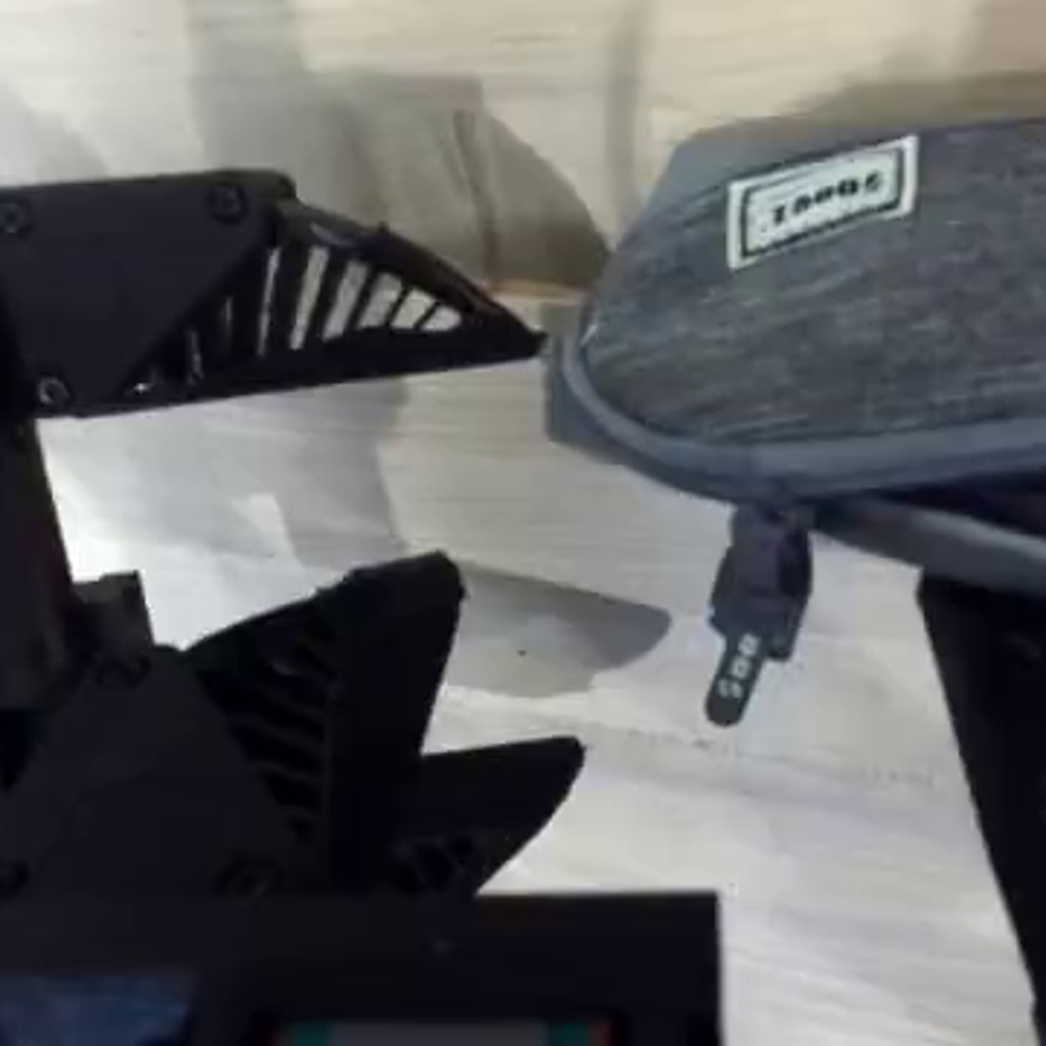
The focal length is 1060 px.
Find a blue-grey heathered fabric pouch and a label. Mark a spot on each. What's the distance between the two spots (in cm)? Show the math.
Blue-grey heathered fabric pouch: pixel (980, 306), depth ≈ 16.4 cm
Label: pixel (794, 204), depth ≈ 19.7 cm
Difference across the image ≈ 3.5 cm
Depth difference = 19.7 - 16.4 = 3.3 cm
Total distance = √(difference across the image² + depth difference²) = √(3.5² + 3.3²) = 4.8 cm
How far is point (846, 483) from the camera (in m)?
0.16
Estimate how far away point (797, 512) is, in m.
0.17
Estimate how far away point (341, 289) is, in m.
0.22
